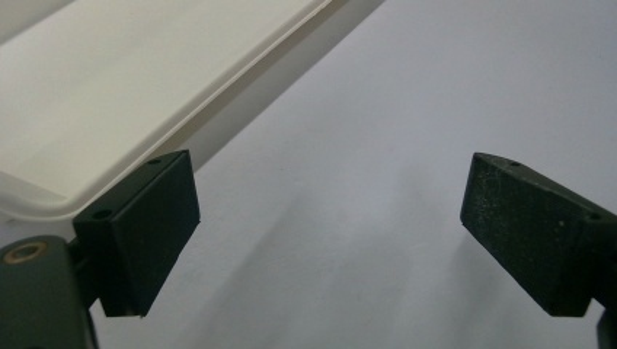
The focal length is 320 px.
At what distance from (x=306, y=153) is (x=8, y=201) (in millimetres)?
111

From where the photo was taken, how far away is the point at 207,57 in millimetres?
189

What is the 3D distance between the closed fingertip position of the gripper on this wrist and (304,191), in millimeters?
31

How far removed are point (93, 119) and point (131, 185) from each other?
0.129m

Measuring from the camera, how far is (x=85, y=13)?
22.8 cm

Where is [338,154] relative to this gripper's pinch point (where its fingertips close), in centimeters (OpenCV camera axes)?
(0.4, -1.1, 3.5)

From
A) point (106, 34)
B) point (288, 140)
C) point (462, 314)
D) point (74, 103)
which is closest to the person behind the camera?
point (462, 314)

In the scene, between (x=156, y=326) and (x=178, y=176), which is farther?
(x=156, y=326)

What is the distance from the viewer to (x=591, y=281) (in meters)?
0.065

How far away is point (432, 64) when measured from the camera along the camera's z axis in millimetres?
169

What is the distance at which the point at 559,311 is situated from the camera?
6.9 cm

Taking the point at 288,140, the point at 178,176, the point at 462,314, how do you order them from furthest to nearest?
the point at 288,140 → the point at 462,314 → the point at 178,176

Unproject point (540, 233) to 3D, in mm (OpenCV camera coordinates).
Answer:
(53, 13, 71)

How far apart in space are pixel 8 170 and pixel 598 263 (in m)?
0.236

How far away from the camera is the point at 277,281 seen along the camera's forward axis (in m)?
0.122

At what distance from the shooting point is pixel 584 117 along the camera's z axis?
143 mm

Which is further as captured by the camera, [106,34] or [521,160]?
[106,34]

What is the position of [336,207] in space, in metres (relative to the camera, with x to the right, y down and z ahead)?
(0.012, 0.014, 0.134)

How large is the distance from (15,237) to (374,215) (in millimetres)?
162

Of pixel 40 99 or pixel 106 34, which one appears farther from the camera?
pixel 106 34

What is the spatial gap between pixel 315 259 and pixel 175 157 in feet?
0.216

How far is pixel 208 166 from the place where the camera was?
0.151 metres

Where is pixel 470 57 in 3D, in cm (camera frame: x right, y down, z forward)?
(8.7, -6.3, 16.9)

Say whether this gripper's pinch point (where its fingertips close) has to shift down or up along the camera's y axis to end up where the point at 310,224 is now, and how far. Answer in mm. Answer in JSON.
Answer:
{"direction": "down", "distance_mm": 19}

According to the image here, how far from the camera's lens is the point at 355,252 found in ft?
0.407

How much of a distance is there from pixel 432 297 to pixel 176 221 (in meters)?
0.091

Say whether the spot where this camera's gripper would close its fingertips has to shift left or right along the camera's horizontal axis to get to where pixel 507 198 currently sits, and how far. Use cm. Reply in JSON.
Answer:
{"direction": "right", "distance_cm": 4.1}
